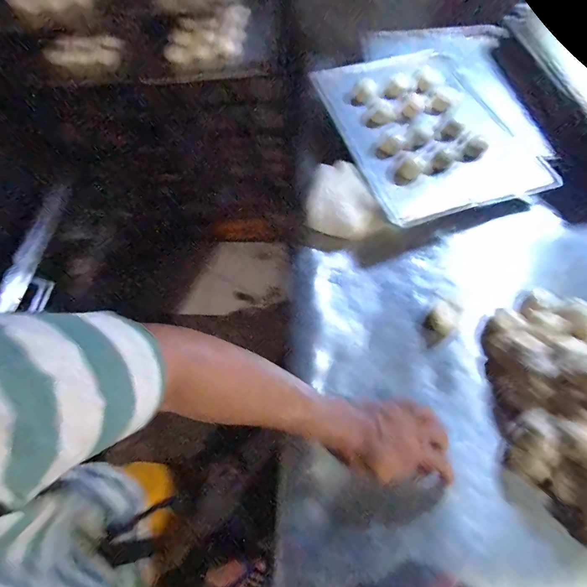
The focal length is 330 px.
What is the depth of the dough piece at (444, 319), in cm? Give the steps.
Edge pixels: (428, 331), (457, 306)
Physical span ≈ 6.2 cm
Span in pixels = √((457 − 428)² + (331 − 306)²) = 38 px
Depth = focal length × physical span ÷ span in pixels = 330 × 6.2 ÷ 38 = 53.8 cm
